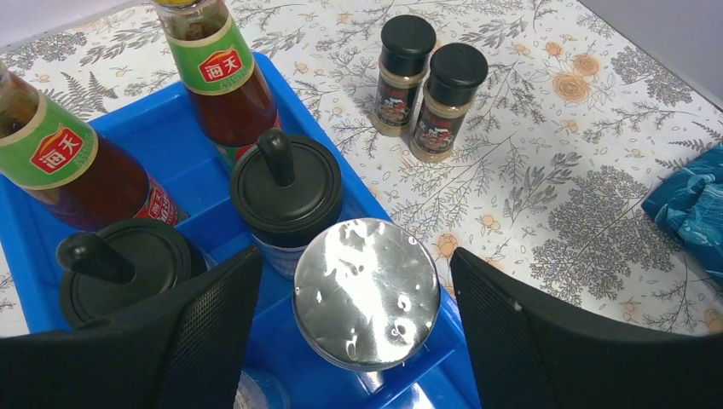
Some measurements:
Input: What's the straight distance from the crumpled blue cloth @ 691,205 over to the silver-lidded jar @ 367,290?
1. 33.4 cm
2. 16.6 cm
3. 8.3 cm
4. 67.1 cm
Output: 1
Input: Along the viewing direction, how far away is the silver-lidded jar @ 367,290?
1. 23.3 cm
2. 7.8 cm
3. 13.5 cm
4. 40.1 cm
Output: 3
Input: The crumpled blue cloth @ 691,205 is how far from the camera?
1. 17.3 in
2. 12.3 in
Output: 2
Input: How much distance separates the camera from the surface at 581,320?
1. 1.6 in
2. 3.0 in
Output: 2
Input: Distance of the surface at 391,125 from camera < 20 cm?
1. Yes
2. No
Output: 2
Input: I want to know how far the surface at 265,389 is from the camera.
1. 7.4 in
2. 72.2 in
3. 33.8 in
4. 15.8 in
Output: 1
